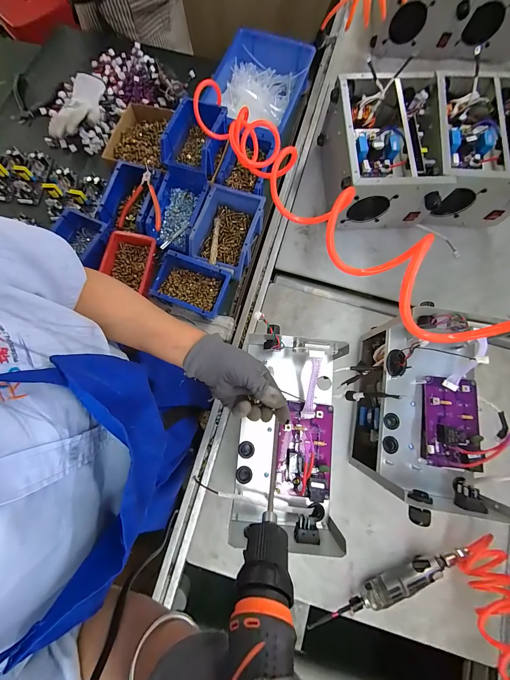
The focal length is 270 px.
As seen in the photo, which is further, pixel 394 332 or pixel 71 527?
pixel 394 332

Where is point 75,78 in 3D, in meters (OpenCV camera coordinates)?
(-0.464, -0.677, 0.685)

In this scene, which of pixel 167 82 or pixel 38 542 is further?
pixel 167 82

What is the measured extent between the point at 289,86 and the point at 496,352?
32.73 inches

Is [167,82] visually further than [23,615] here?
Yes

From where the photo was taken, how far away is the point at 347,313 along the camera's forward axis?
63.0 centimetres

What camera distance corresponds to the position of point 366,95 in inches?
23.12

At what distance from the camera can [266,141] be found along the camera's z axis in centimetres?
62.1

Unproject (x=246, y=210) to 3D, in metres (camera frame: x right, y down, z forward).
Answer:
(-0.021, -0.298, 0.614)

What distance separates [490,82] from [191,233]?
2.476 feet

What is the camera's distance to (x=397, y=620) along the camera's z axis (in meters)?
0.513

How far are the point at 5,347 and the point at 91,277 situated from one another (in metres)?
0.170

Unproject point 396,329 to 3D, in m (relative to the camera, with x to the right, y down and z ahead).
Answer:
(0.258, -0.020, 0.501)

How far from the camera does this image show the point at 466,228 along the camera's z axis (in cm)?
67.3

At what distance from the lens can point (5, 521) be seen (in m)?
0.170

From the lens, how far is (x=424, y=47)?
75.2cm

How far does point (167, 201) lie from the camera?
62.5cm

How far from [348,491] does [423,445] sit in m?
0.195

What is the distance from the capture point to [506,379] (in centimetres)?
61.0

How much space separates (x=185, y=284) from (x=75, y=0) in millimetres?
904

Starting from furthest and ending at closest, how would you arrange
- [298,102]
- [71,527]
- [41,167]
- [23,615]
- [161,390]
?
1. [298,102]
2. [41,167]
3. [161,390]
4. [71,527]
5. [23,615]

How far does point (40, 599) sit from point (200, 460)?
0.371 meters

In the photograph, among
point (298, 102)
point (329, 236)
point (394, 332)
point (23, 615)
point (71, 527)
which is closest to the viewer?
point (23, 615)
